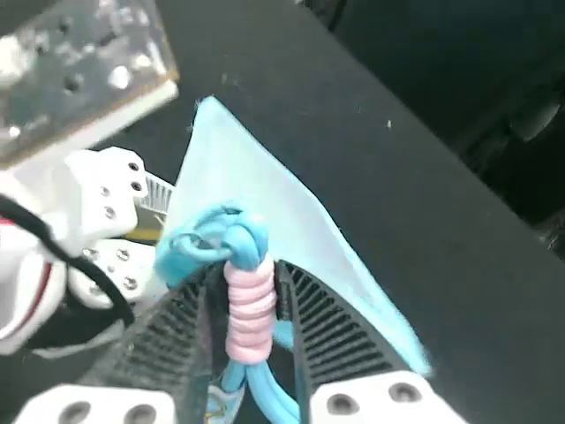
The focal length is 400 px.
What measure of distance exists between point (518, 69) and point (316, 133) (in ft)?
1.269

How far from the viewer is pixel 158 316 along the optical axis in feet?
0.317

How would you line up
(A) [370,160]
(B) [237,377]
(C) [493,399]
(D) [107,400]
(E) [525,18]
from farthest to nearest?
(E) [525,18], (A) [370,160], (C) [493,399], (B) [237,377], (D) [107,400]

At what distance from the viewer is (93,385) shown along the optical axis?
0.077 meters

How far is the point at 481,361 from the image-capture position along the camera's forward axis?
0.308 m

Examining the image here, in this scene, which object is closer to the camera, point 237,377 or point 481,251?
point 237,377

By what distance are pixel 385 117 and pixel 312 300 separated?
37.6cm

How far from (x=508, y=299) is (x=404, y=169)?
15.2 cm

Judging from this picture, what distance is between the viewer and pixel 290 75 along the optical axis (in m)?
0.432

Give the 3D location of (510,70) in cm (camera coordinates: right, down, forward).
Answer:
(32.8, -21.1, 59.3)

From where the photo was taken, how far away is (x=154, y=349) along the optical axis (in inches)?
3.42

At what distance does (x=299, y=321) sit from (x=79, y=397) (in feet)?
0.161

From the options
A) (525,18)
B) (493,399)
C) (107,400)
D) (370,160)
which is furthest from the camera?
(525,18)

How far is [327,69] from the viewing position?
0.460m

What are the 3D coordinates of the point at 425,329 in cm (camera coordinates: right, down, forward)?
(10.4, 9.0, 30.7)

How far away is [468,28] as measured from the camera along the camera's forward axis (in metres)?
0.601

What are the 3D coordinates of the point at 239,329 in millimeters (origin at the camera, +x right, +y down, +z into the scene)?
(-16, 37, 124)

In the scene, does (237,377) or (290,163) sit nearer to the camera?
(237,377)

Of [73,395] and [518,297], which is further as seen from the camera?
[518,297]

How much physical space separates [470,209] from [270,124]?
0.219 m

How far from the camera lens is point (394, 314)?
30.5 cm

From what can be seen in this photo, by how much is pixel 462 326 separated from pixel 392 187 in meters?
0.138

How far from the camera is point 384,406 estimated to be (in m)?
0.073
